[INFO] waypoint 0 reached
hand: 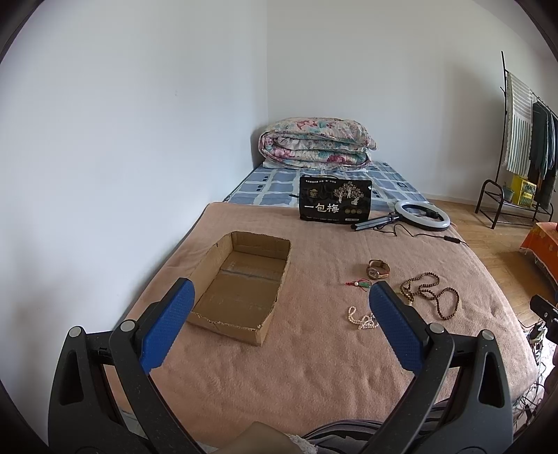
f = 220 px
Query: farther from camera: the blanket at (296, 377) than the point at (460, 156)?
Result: No
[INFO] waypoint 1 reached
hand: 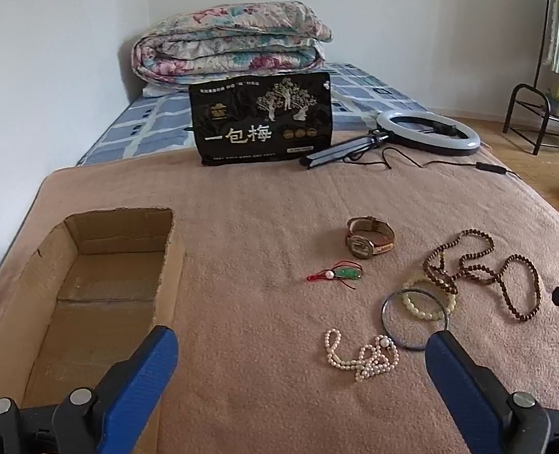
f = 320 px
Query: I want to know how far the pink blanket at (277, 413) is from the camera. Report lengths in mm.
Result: 223
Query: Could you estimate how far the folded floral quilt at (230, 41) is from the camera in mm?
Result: 1009
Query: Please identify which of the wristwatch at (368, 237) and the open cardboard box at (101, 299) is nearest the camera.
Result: open cardboard box
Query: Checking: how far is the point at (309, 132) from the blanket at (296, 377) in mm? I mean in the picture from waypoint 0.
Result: 1214
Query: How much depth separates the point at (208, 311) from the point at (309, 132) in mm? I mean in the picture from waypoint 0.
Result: 812
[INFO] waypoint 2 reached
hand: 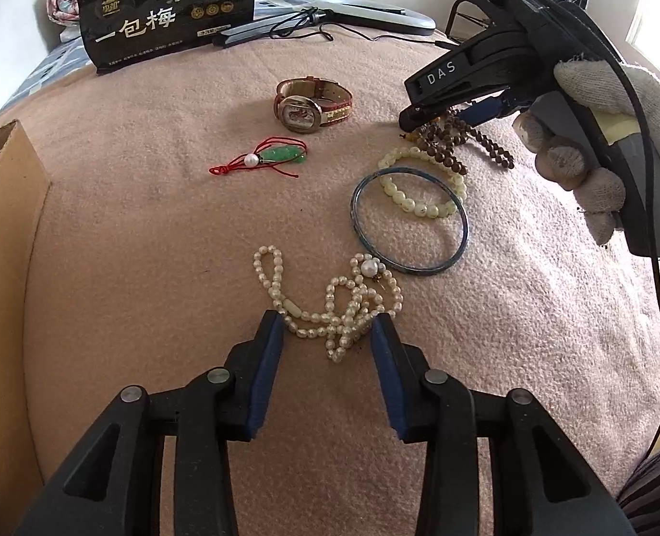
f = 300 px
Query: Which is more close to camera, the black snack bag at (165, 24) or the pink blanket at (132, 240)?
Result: pink blanket
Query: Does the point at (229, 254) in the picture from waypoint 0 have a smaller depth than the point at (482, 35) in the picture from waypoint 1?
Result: Yes
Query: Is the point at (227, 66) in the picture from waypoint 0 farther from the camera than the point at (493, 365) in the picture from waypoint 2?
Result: Yes
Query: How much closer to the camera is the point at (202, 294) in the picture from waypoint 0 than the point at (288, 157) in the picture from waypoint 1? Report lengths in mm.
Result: 132
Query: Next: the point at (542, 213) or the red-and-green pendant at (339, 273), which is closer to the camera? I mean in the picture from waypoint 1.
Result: red-and-green pendant at (339, 273)
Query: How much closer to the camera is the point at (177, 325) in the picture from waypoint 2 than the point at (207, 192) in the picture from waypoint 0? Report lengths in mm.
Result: 669
